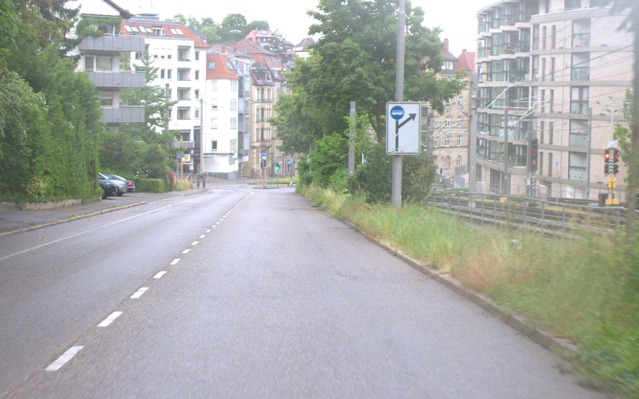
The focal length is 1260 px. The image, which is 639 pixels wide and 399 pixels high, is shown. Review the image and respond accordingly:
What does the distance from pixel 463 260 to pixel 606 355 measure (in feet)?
32.3

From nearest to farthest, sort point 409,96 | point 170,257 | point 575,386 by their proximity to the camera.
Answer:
point 575,386 < point 170,257 < point 409,96

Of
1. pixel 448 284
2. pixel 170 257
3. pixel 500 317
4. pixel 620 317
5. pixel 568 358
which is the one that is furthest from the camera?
pixel 170 257

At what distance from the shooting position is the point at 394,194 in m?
36.7

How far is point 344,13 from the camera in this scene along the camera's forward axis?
40.5 m

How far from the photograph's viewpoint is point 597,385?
9.32 m

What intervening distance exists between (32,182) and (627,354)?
38.5 metres

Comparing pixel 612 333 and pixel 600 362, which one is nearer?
pixel 600 362

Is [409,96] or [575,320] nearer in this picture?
[575,320]

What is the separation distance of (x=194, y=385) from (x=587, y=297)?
4514 mm

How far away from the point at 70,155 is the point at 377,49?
15.5m

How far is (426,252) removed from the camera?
76.3 feet

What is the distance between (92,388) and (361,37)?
32586 millimetres

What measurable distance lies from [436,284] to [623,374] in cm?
938

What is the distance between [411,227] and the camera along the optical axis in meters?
27.5

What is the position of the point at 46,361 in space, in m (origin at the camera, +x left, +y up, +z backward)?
(2.21, -1.31, -10.18)

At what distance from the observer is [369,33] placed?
40.6m

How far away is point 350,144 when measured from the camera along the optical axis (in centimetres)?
6260

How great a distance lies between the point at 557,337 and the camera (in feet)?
37.6

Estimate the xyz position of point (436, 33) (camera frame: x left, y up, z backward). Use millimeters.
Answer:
(-3904, 5514, -41953)

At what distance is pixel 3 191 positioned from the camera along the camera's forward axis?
147ft

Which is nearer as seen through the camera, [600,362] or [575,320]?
[600,362]

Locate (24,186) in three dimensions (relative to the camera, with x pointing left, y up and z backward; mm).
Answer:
(10769, 465, -45830)
